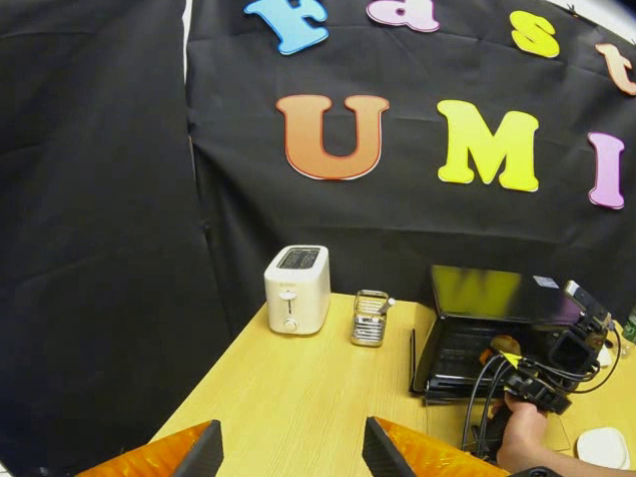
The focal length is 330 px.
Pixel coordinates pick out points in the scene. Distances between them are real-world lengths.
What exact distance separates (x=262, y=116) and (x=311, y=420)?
0.866 meters

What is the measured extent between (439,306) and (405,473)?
1.338 ft

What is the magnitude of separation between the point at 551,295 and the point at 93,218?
952 millimetres

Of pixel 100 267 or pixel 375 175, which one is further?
pixel 375 175

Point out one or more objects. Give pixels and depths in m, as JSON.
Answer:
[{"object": "table", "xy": [303, 403], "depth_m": 0.463}]

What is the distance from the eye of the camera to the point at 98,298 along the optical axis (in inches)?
23.52

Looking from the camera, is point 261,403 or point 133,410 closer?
point 261,403

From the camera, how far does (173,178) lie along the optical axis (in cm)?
79.9

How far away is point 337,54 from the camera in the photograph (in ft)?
2.698

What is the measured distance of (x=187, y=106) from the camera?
824mm

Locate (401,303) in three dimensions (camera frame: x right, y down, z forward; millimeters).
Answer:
(226, 192, 825)

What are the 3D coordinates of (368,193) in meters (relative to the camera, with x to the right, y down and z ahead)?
(0.142, -0.147, 0.900)

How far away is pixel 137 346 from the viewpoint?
0.696 metres

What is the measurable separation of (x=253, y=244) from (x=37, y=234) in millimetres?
633

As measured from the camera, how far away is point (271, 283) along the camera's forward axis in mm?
634

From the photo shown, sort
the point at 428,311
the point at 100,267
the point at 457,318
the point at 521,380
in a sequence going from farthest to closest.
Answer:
the point at 100,267, the point at 428,311, the point at 457,318, the point at 521,380

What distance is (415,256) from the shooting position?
90.7 centimetres

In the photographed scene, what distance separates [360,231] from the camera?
0.919m
